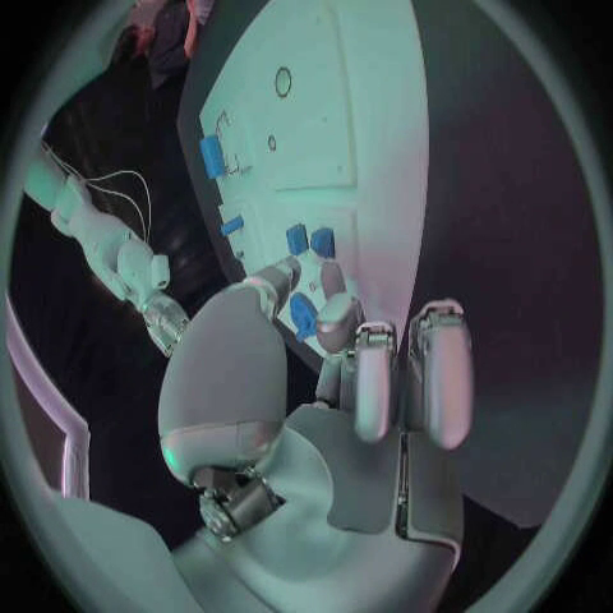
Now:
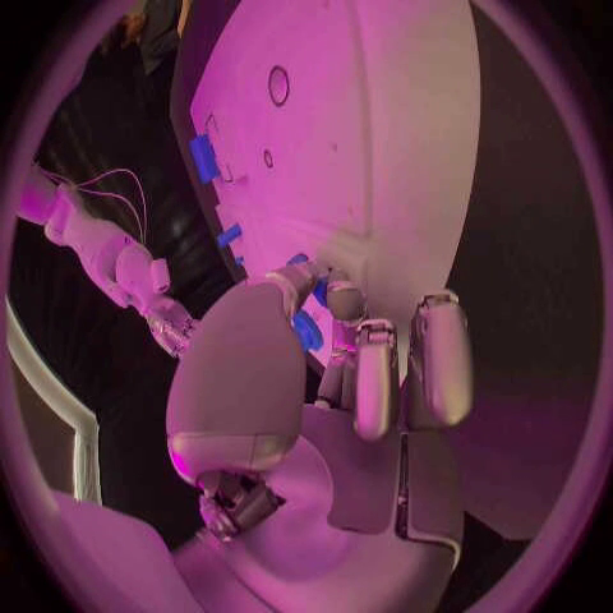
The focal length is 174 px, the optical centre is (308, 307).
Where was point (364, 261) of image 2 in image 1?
[353, 212]
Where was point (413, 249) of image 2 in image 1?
[391, 188]
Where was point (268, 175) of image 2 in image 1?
[271, 156]
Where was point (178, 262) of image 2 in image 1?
[178, 273]
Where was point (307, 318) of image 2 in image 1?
[304, 300]
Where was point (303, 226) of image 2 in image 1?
[300, 197]
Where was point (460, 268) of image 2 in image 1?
[432, 192]
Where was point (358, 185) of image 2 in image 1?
[344, 145]
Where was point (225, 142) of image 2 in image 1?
[234, 133]
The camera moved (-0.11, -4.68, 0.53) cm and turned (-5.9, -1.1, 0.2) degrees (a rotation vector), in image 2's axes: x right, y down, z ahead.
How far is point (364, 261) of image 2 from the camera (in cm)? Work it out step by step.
Match in image 1: (353, 212)
Lens distortion: too large to triangulate
Depth ≈ 11.2 cm
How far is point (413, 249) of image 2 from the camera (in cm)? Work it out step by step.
Match in image 1: (391, 188)
Lens distortion: too large to triangulate
Depth ≈ 8.2 cm
